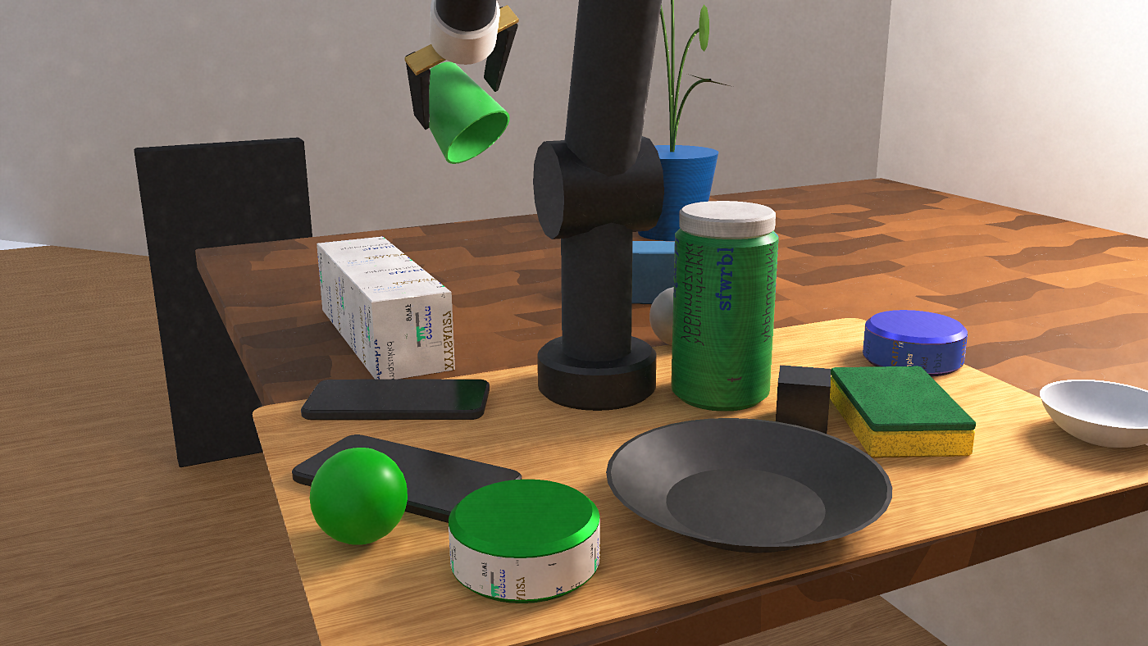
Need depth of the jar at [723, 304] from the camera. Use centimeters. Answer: about 76 cm
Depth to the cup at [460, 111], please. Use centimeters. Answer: about 115 cm
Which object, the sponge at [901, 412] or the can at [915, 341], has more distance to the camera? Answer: the can
